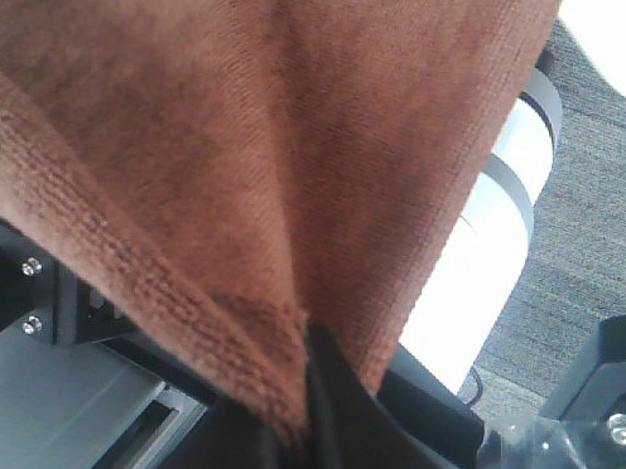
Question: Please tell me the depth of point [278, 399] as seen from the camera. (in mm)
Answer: Around 90 mm.

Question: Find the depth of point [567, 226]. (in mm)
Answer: Around 1008 mm.

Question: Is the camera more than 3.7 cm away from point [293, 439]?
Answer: Yes.

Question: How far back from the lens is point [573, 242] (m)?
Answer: Around 1.016 m.

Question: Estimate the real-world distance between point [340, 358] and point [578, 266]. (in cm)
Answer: Around 101.7 cm.

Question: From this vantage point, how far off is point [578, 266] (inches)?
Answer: Around 40.6 in.

